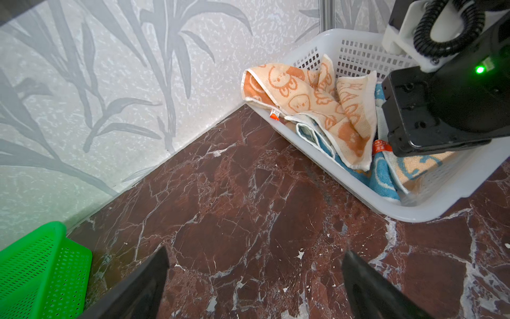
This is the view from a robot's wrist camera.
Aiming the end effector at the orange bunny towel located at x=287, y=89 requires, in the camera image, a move up.
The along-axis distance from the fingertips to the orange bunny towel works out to thirty-four centimetres.
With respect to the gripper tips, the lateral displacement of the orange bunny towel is eight centimetres to the right.
